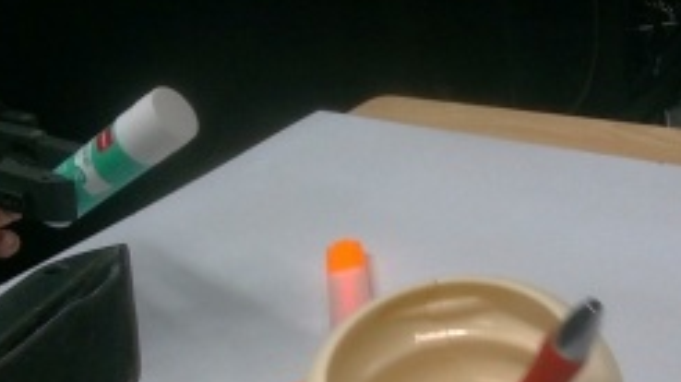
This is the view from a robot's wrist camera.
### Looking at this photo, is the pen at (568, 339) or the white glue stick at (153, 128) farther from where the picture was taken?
the white glue stick

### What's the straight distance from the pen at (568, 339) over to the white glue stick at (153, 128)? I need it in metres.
about 0.188 metres

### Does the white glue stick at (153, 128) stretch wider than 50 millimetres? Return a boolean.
false

